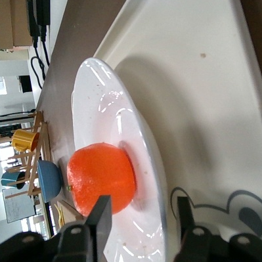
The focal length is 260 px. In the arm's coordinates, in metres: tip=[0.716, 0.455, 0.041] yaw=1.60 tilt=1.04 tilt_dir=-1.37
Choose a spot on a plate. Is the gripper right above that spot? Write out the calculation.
Plate: pixel (140, 158)
Where the gripper would land: (193, 193)
Error right in the image ≈ -0.063 m
Error up in the image ≈ 0.006 m
Image right, in the arm's axes = (cos(yaw), sin(yaw)) = (cos(1.60), sin(1.60)) = (-0.029, 1.000)
Image up, in the arm's axes = (-sin(yaw), cos(yaw)) = (-1.000, -0.029)
Move = error right · image right + error up · image up = -0.063 · (-0.029, 1.000) + 0.006 · (-1.000, -0.029) = (-0.004, -0.063) m
New position = tip + move = (0.716, 0.455) + (-0.004, -0.063) = (0.712, 0.392) m
Length of the move = √((-0.004)² + (-0.063)²) = 0.063 m
Lined up (within 0.02 m)? 0.063 ≥ 0.02, so no
